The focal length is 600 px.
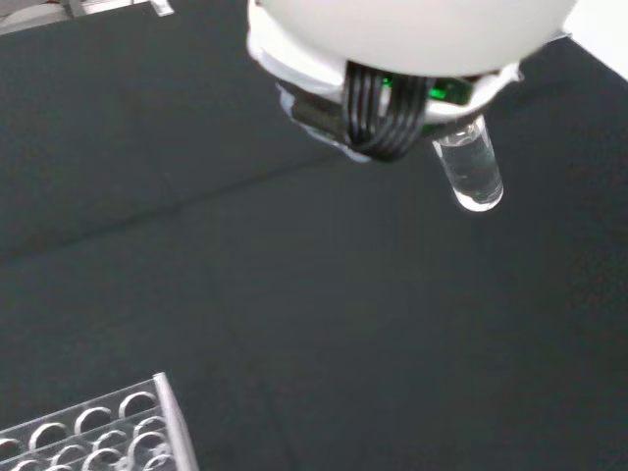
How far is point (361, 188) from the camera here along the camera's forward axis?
54.1 cm

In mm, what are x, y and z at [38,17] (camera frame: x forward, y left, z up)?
(928, 426, 337)

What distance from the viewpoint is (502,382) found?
42.5cm

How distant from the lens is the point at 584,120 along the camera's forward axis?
1.997ft

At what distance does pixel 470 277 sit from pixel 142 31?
465mm

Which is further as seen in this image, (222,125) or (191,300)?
(222,125)

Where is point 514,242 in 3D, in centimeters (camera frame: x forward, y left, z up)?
(50.6, -16.6, -0.5)

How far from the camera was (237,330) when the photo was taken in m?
0.446

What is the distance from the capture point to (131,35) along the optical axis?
68.3 cm

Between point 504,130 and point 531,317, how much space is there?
215 mm

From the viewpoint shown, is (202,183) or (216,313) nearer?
(216,313)

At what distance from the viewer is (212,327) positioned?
1.467 feet

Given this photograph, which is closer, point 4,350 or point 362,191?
point 4,350

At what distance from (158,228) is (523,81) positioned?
1.354 ft

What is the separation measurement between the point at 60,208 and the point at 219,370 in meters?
0.213

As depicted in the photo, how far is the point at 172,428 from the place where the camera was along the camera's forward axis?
0.329 meters

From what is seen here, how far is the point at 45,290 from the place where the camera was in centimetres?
46.4

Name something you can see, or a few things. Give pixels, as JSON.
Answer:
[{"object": "test tube", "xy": [470, 174]}]
